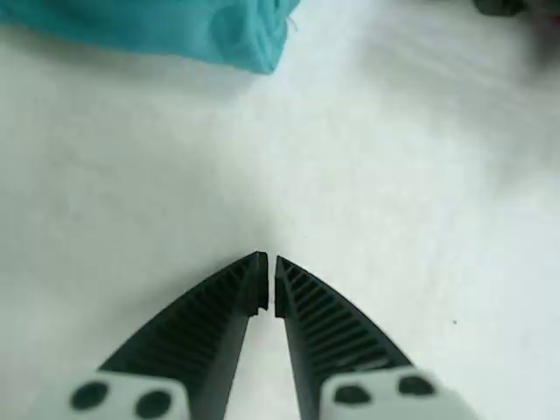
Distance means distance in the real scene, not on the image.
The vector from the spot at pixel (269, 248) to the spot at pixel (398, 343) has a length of 56 mm.
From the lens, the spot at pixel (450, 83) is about 131 mm away.
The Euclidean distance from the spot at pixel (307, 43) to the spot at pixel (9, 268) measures 113 mm.
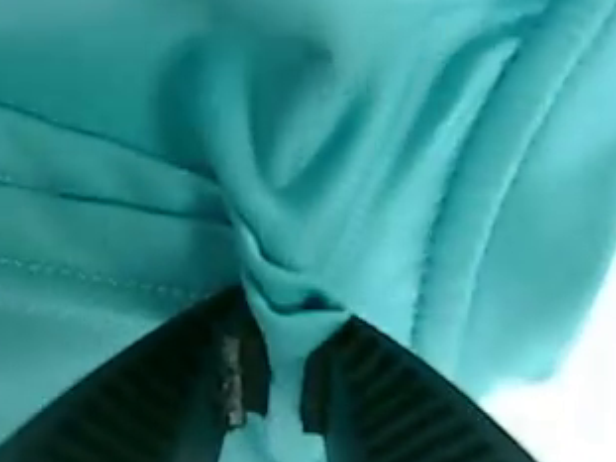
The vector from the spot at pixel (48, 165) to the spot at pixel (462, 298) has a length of 71 mm.
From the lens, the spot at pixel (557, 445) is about 178 mm away.
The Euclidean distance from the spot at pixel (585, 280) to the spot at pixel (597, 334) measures 19 mm.
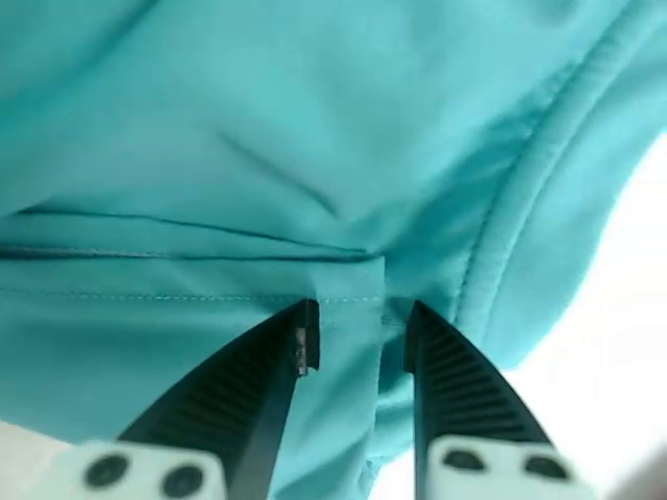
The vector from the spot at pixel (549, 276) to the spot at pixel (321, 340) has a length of 65 mm.
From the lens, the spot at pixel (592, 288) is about 137 mm away.
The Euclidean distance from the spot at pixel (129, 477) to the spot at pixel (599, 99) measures 120 mm.
